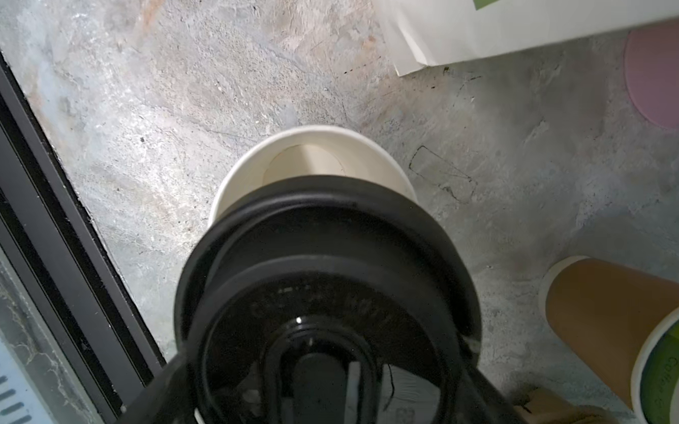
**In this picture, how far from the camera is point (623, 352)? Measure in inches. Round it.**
~8 inches

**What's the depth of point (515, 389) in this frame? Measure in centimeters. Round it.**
~31 centimeters

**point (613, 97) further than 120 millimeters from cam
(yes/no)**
Yes

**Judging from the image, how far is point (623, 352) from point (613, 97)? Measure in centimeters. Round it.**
~17 centimeters

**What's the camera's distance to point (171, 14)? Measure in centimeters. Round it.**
~21 centimeters

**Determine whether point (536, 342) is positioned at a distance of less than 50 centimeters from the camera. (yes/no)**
Yes

